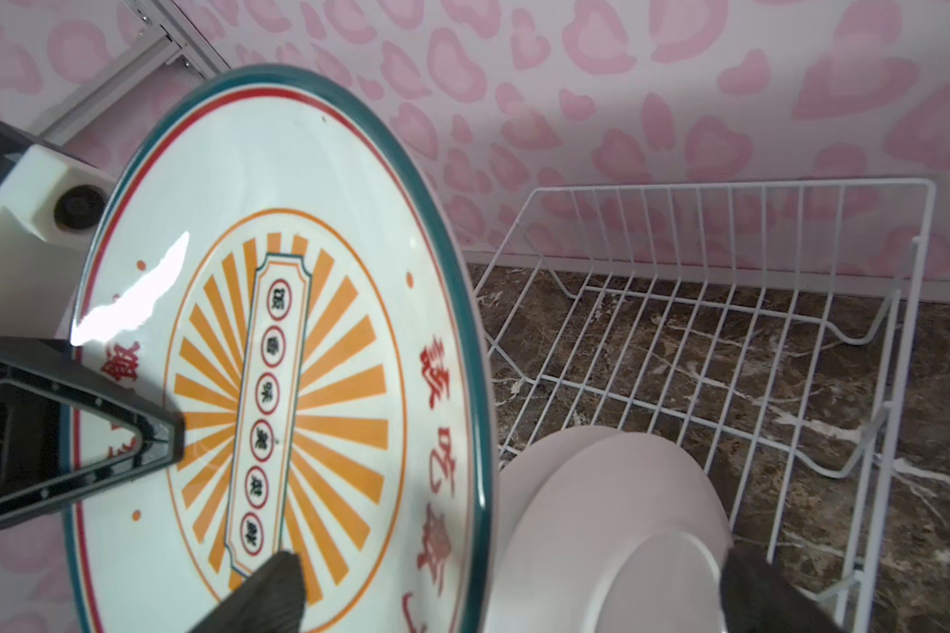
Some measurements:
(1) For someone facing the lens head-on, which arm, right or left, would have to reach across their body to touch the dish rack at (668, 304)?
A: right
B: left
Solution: A: right
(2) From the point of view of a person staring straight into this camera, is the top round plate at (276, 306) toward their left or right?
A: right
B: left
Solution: A: right
